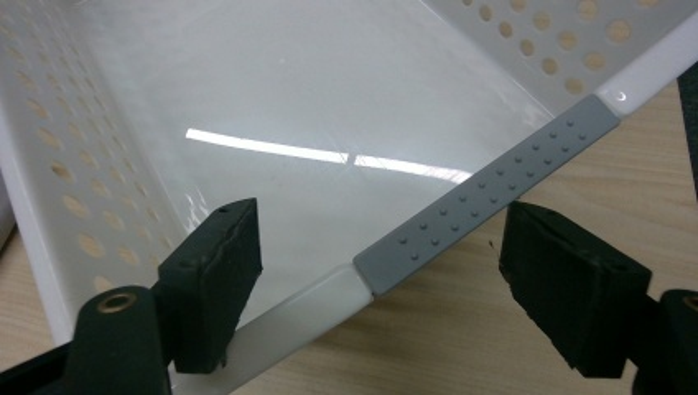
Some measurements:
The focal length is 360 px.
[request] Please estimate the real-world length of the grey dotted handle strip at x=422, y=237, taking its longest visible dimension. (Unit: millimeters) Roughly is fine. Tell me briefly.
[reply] Roughly 86 mm.
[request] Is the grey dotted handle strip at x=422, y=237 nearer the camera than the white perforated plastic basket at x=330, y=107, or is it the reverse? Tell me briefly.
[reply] That's the grey dotted handle strip.
